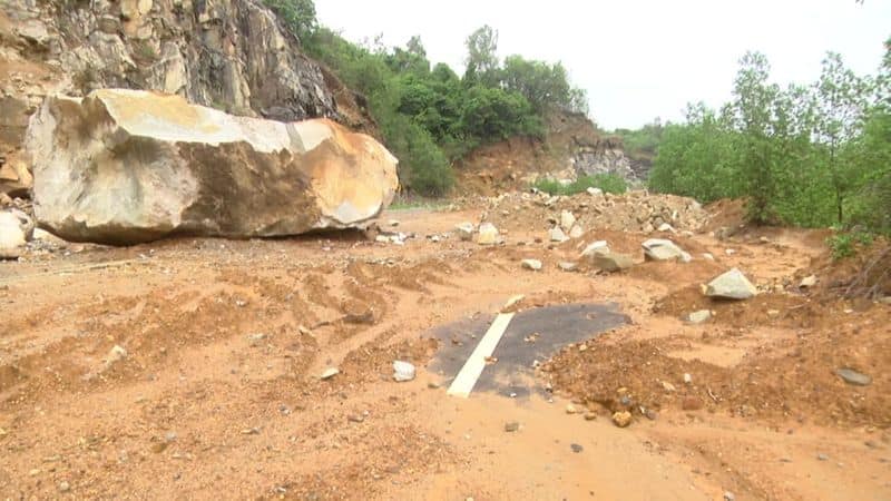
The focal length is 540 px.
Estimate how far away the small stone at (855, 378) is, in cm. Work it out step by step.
Edges: (835, 370), (871, 382)
True size ~ 22.0 cm
Size in pixels = sqrt((871 - 835)**2 + (382 - 370)**2) = 38 px
Distance = focal length * true size / size in pixels = 540 * 22.0 / 38 = 312.6 cm
